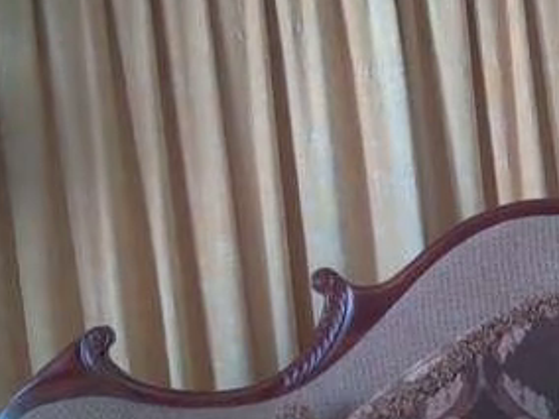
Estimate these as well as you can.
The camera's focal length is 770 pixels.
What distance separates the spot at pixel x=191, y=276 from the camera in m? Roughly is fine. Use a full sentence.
The z-distance from the camera to the spot at pixel x=191, y=276 is 2.4 meters.
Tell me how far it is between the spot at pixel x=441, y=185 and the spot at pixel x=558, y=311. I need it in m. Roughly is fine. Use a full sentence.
The spot at pixel x=441, y=185 and the spot at pixel x=558, y=311 are 0.9 meters apart.
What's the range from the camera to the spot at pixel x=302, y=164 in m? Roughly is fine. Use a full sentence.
The camera sees the spot at pixel x=302, y=164 at a depth of 2.4 meters.
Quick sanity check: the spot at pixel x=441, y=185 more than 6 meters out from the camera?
No.
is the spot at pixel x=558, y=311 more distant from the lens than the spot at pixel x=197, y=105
No.
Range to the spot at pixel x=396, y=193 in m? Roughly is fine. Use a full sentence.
The camera depth at the spot at pixel x=396, y=193 is 2.3 meters.
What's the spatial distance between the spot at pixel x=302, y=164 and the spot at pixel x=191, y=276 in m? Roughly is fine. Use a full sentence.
The actual distance between the spot at pixel x=302, y=164 and the spot at pixel x=191, y=276 is close to 0.5 meters.
